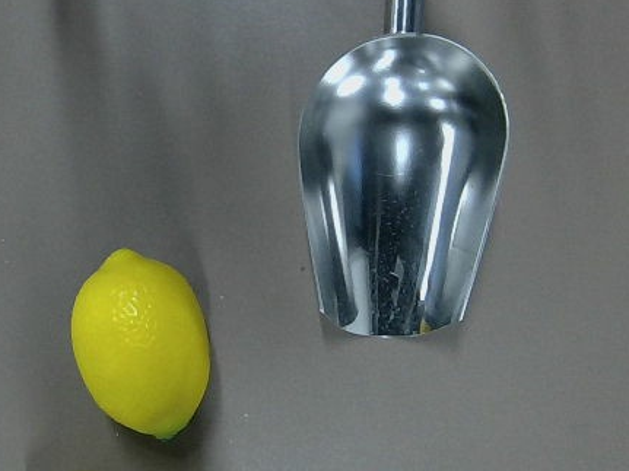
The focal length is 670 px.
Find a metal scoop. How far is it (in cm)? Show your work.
Location: (404, 118)
Edge pixels: (301, 123), (507, 123)
Span in the image = 507 - 301 = 206 px
True span ≈ 9.5 cm
Depth = focal length × true span / span in the image = 670 × 9.5 / 206 = 30.9 cm
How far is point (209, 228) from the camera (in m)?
0.363
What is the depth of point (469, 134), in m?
0.316
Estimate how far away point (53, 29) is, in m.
0.375
